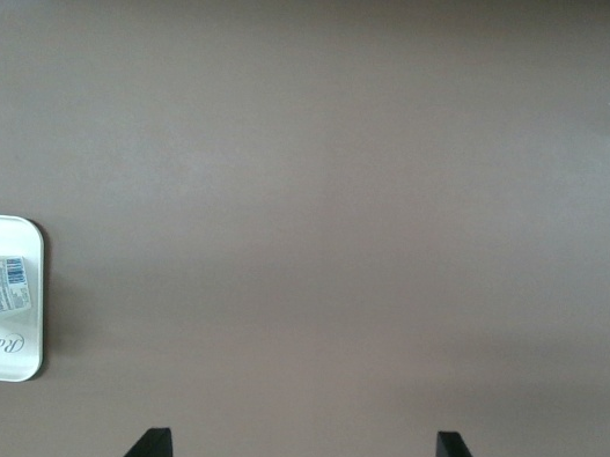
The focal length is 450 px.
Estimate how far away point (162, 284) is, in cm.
58.7
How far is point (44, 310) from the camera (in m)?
0.591
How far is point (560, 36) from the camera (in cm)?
55.0
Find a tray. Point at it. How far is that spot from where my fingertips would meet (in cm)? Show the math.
Where the fingertips would meet: at (309, 442), depth ≈ 16.4 cm
Tray: at (12, 365), depth ≈ 59.4 cm
Forward = object depth - fingertip depth = 59.4 - 16.4 = 43.0 cm
Right of the fingertips ≈ -42.6 cm
Down from the fingertips ≈ 5.5 cm
Total distance = √(forward² + right² + down²) = √(43.0² + (-42.6)² + 5.5²) = 60.8 cm
